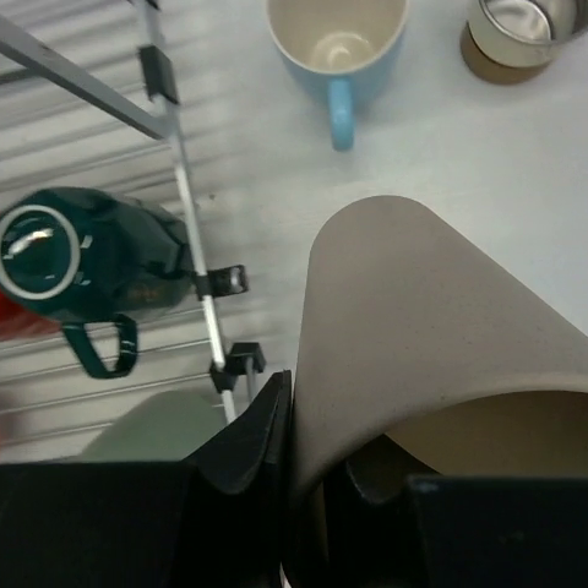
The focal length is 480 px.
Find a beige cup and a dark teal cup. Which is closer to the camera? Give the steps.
Beige cup: pixel (429, 349), depth ≈ 8.8 cm
Dark teal cup: pixel (83, 256), depth ≈ 23.2 cm
Comparison: 8.8 < 23.2
Answer: beige cup
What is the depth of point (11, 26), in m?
0.162
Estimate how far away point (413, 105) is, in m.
0.356
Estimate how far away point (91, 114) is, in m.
0.388
